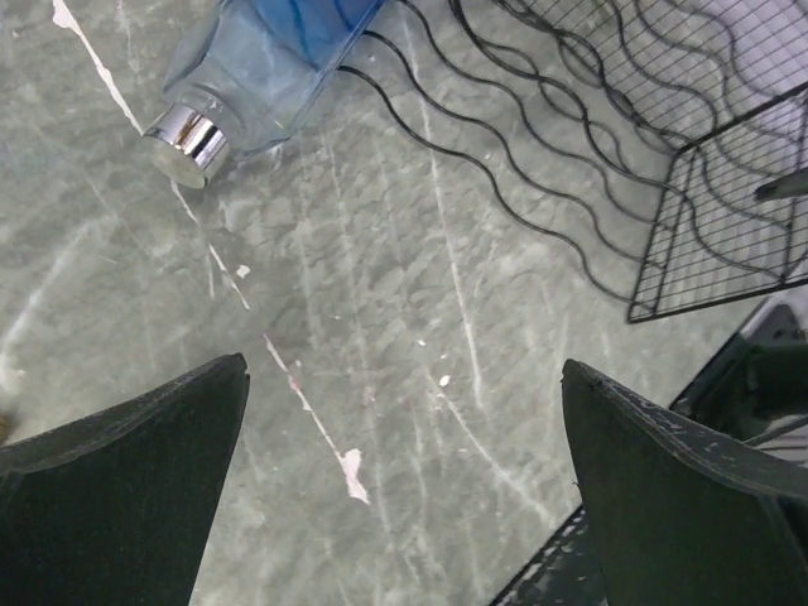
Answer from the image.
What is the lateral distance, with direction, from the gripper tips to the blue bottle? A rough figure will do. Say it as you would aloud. Left by seven centimetres.
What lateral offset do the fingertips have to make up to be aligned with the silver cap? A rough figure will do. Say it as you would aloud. Left by ten centimetres.
